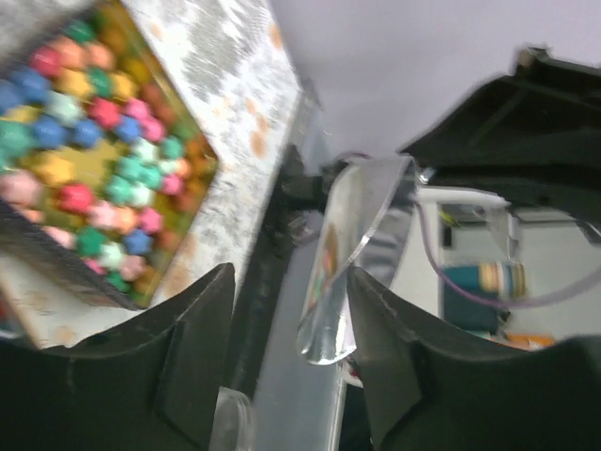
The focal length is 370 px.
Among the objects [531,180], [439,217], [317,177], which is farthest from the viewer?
[439,217]

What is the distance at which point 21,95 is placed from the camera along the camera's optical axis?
0.238 meters

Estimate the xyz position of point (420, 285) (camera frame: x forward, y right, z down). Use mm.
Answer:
(2524, 873, 386)

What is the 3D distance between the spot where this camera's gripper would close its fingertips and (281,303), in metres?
0.477

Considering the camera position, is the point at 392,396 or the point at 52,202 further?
the point at 52,202

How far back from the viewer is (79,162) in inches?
11.01

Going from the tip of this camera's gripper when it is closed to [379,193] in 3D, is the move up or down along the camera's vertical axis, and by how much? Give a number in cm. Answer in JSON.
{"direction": "up", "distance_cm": 3.3}

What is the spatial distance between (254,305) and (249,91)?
313 millimetres

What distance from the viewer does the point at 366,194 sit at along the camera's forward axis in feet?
0.512

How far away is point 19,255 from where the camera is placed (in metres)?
0.242

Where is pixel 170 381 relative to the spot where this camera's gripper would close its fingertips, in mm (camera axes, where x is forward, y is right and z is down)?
(-71, -25, 14)

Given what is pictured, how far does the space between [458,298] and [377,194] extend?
264.3cm

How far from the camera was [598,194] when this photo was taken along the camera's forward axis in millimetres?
188

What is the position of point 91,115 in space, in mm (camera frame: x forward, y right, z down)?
(284, -157, -89)

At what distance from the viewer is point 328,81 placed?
0.765 m

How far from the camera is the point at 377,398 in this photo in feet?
0.339

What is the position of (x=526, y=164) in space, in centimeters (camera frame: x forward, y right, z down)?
(19.7, 12.6, -3.5)

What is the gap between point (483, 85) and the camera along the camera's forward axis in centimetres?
22.3

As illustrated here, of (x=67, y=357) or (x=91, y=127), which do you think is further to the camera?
(x=91, y=127)

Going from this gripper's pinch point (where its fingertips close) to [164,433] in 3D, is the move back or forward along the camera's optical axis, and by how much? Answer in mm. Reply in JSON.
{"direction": "back", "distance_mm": 73}

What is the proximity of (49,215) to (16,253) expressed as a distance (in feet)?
0.105

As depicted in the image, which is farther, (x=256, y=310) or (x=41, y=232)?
(x=256, y=310)

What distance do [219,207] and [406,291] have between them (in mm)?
2291

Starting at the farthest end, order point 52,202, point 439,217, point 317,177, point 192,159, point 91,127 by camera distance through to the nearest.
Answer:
point 439,217 → point 317,177 → point 192,159 → point 91,127 → point 52,202

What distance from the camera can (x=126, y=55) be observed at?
0.302m

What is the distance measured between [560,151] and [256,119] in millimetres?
441

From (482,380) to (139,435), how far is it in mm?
61
